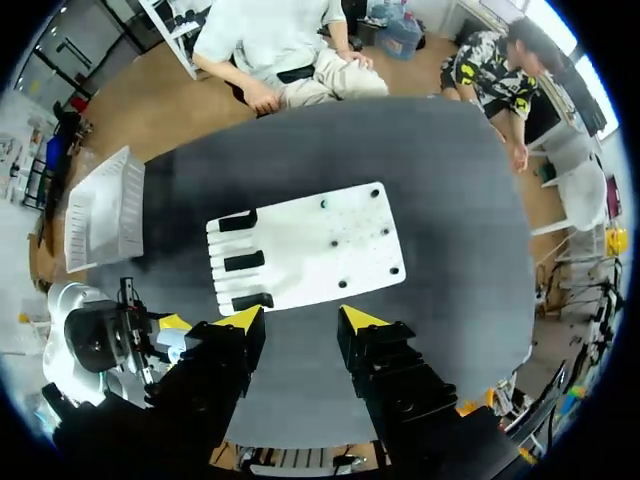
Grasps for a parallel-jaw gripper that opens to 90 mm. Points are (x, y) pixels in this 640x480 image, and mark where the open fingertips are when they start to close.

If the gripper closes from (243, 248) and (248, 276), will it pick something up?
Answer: Yes

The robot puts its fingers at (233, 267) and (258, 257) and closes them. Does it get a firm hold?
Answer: No

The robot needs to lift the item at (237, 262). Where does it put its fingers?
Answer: [[245, 248], [250, 275]]

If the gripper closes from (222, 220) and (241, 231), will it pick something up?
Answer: No

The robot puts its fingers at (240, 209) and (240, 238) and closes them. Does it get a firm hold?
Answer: Yes

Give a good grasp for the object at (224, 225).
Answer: [[240, 211], [243, 236]]

